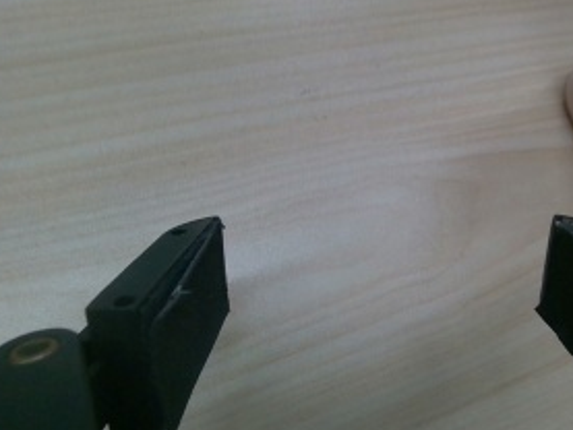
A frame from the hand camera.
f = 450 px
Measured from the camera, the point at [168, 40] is 16 cm away.
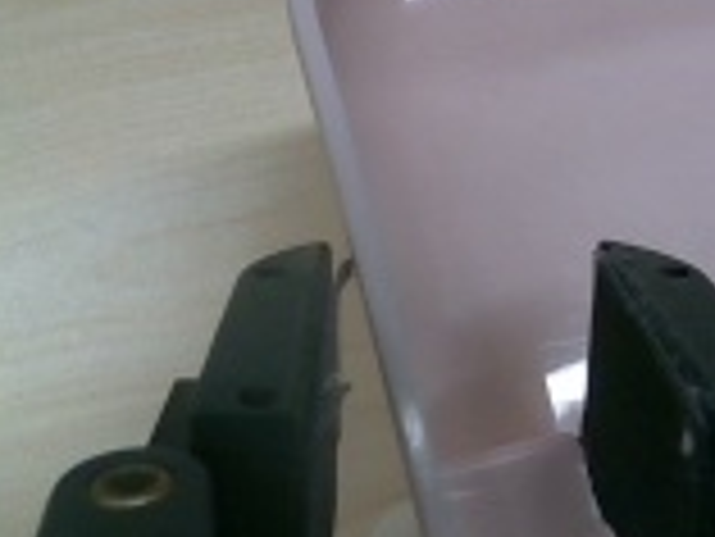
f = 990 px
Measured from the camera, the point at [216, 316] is 20 cm away.
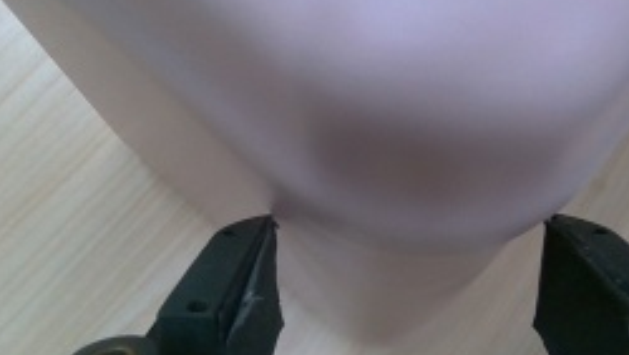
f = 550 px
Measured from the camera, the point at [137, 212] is 21 cm away.
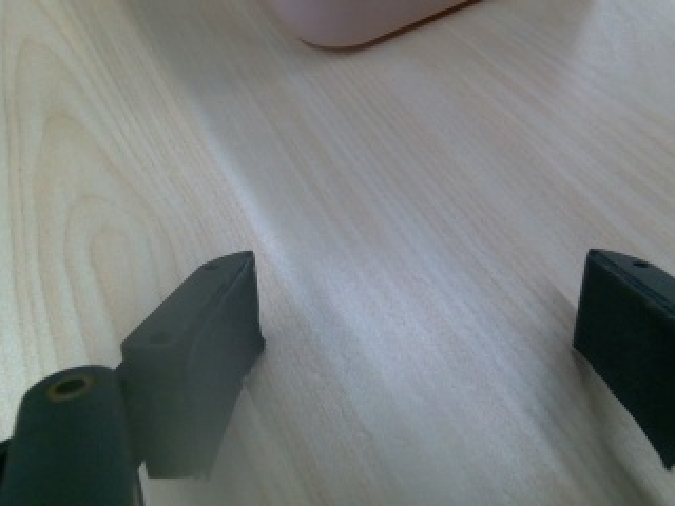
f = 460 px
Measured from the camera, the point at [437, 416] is 10 cm away.
